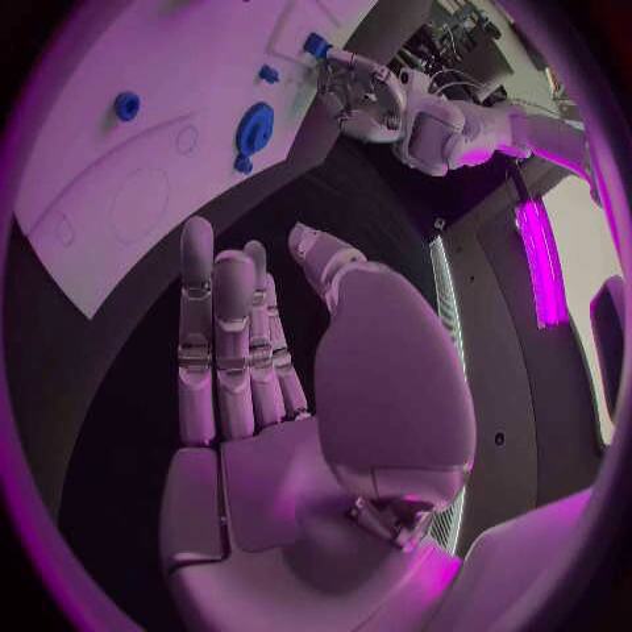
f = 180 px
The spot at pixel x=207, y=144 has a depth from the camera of 12.2 centimeters.
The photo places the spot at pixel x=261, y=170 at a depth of 25.1 centimeters.
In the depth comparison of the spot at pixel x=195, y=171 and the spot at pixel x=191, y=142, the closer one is the spot at pixel x=191, y=142.
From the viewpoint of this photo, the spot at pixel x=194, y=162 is 12.3 centimeters away.
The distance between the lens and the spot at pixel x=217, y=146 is 13.6 centimeters.
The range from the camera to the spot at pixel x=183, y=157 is 10.9 centimeters.
